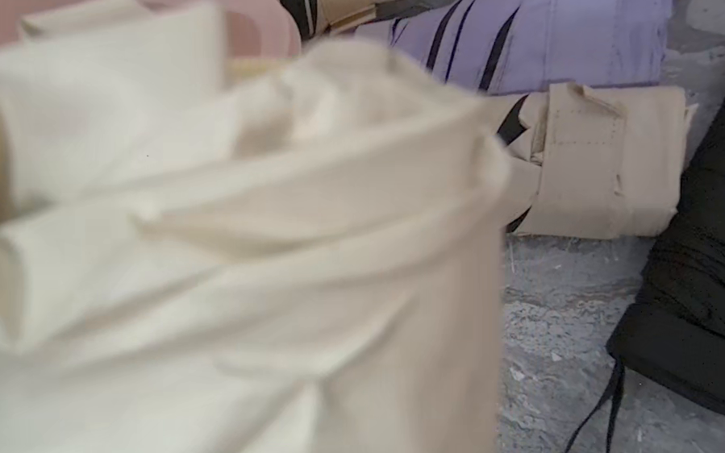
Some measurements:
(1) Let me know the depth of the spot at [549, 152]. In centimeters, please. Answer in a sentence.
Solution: The spot at [549, 152] lies at roughly 28.0 centimetres from the camera.
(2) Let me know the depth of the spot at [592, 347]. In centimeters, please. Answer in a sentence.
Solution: The scene depth at the spot at [592, 347] is 28.3 centimetres.
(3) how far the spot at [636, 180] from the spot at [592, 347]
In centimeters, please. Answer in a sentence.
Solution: The straight-line distance between the spot at [636, 180] and the spot at [592, 347] is 7.5 centimetres.
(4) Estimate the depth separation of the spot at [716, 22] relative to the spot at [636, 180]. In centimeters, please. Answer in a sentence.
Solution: The extra depth of the spot at [716, 22] over the spot at [636, 180] is 6.2 centimetres.
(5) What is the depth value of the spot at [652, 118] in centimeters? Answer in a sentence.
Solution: The range from the camera to the spot at [652, 118] is 27.3 centimetres.
